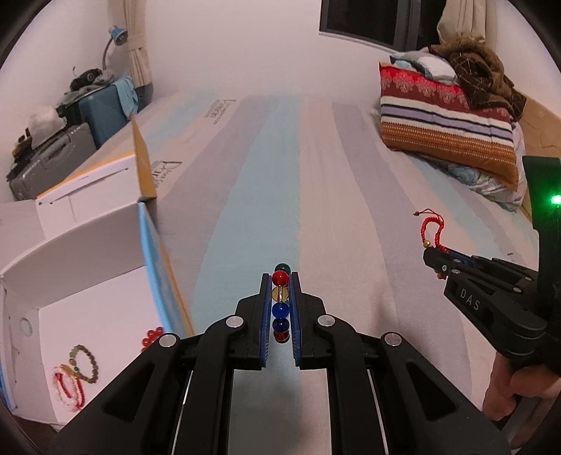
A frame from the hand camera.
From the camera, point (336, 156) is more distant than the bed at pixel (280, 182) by 0.13 m.
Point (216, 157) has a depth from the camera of 0.56 m.
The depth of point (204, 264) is 0.31 m.
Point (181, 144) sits 0.63 m from the camera.
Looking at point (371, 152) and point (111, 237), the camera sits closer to point (111, 237).
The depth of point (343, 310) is 0.27 m.
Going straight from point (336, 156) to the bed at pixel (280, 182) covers 0.24 m.
